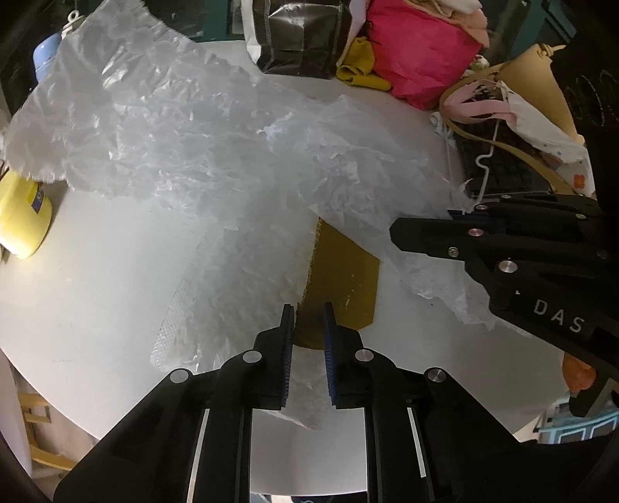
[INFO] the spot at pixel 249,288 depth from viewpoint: 0.149 meters.
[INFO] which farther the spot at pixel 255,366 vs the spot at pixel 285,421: The spot at pixel 285,421.
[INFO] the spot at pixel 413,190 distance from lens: 0.102 meters.
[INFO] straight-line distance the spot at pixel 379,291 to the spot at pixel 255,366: 0.120 meters.
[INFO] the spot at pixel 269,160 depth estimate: 0.182 meters.
